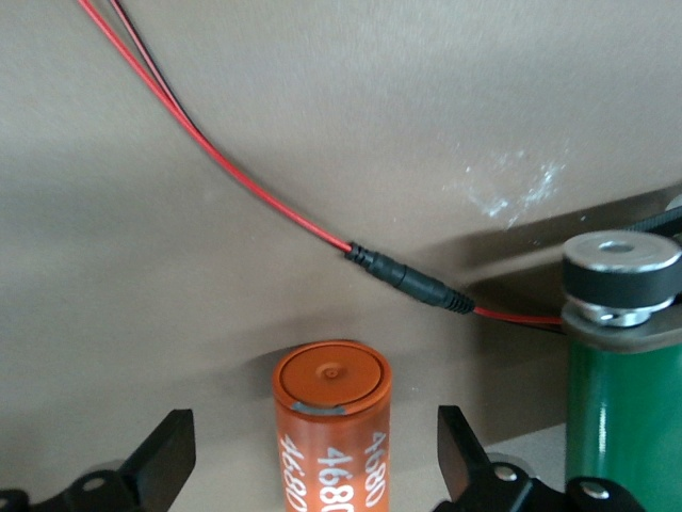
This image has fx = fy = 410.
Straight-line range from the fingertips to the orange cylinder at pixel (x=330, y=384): 0.022 m.
